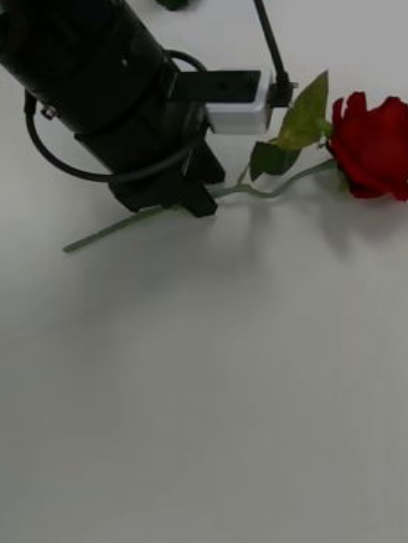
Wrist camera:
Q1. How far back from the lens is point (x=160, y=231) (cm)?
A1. Approx. 50.0 centimetres.

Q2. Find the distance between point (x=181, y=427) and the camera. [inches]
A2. Approx. 15.9 inches.

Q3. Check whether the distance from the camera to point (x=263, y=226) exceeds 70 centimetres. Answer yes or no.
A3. No.

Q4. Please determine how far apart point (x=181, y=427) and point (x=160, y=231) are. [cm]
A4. Approx. 17.4 centimetres.

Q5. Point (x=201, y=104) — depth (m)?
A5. Approx. 0.408 metres.

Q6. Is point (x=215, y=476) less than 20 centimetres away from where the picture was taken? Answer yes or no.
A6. No.

